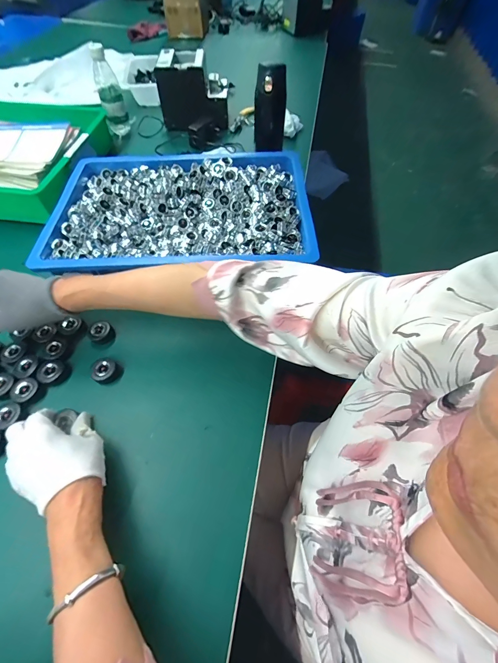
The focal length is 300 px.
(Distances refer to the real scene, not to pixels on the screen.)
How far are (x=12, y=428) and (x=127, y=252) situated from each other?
0.303 meters

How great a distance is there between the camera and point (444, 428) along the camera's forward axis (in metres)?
0.198

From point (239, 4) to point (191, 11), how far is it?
0.911ft

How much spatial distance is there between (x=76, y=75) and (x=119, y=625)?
1354mm

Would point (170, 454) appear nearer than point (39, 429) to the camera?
No

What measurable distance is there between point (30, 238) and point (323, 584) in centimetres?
73.9

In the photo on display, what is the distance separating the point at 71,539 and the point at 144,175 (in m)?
0.579

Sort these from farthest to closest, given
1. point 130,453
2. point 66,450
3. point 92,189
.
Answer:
point 92,189 → point 130,453 → point 66,450

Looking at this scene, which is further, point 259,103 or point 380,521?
point 259,103

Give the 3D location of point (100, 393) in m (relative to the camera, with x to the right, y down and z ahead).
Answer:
(-0.216, 0.090, 0.439)

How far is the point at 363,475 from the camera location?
318 millimetres

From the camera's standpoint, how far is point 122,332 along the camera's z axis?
499mm

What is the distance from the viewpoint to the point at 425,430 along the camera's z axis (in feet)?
0.798

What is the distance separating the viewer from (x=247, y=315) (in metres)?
0.379

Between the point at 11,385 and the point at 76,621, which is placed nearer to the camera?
the point at 76,621

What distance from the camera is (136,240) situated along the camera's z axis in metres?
0.524

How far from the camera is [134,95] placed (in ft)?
2.936

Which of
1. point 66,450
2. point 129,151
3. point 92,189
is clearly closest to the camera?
point 66,450

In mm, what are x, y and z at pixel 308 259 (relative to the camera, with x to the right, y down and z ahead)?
(88, -107, 449)

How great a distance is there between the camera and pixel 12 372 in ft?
1.454

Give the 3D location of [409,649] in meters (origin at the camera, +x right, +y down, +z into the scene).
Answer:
(0.109, 0.216, 0.205)

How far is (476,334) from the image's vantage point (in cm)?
20.6

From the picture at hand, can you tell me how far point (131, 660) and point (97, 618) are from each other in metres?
0.042
